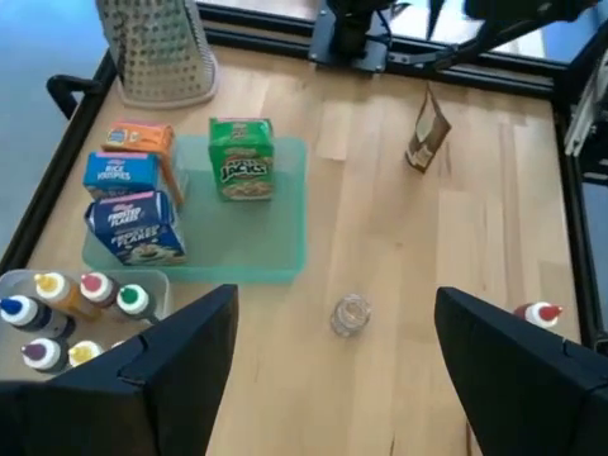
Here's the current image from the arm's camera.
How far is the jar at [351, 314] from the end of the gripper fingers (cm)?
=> 35.8 cm
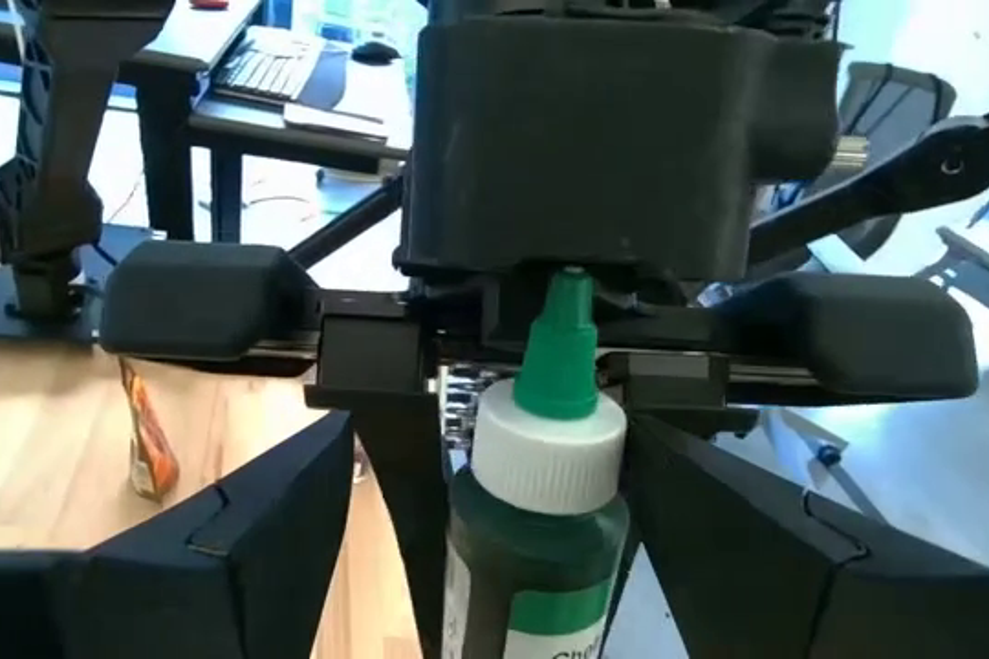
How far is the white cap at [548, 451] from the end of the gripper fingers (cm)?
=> 1.4 cm
